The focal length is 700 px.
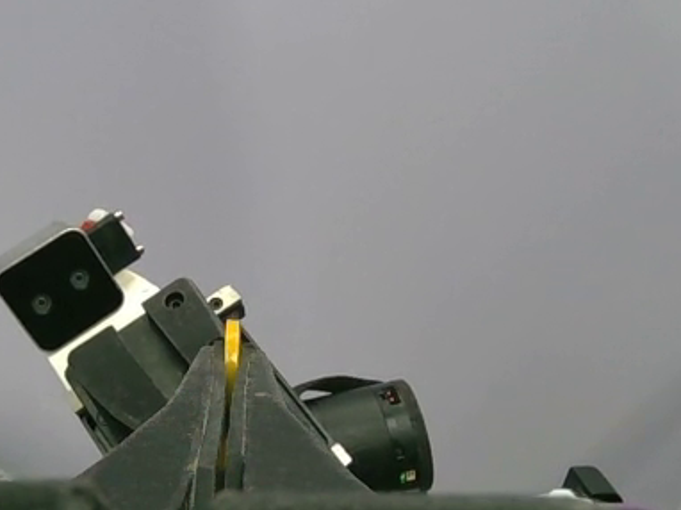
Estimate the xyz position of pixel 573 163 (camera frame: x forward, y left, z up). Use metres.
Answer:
(0.650, -0.206, 0.081)

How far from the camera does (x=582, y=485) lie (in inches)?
17.79

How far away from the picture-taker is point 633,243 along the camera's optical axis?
2.190 ft

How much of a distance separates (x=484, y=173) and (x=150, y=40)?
1.110 feet

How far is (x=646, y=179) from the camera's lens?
2.128 ft

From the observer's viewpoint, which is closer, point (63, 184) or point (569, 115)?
point (569, 115)

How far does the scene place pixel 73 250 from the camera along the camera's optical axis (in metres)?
0.279

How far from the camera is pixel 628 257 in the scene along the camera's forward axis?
0.672m

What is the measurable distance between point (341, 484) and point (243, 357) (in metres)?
0.062

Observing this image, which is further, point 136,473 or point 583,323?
point 583,323

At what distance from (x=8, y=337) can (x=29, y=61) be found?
31.9cm

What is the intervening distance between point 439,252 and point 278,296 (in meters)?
0.168

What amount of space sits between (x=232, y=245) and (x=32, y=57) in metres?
0.275

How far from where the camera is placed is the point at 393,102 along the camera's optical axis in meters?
0.650

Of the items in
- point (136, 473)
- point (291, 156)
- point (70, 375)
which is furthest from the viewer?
point (291, 156)

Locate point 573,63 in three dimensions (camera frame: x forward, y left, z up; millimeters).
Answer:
(624, -197, 163)

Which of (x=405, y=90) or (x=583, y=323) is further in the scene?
(x=583, y=323)

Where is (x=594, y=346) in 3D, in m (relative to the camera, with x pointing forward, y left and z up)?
(0.702, -0.244, -0.090)

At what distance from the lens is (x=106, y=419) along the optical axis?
24.4cm

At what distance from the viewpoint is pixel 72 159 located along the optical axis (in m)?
0.704

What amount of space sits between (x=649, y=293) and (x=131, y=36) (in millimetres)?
546

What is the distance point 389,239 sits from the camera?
2.264 feet

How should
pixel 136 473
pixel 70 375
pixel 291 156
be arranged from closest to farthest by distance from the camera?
pixel 136 473, pixel 70 375, pixel 291 156
